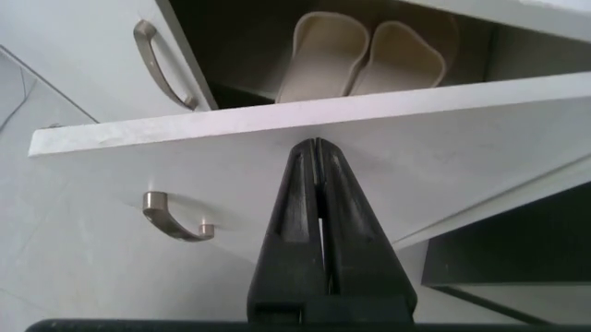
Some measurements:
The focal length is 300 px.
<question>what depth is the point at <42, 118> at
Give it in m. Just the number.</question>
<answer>1.063</answer>
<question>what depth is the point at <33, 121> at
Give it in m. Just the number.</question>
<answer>1.060</answer>
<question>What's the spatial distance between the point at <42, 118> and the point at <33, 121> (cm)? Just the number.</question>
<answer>3.2</answer>
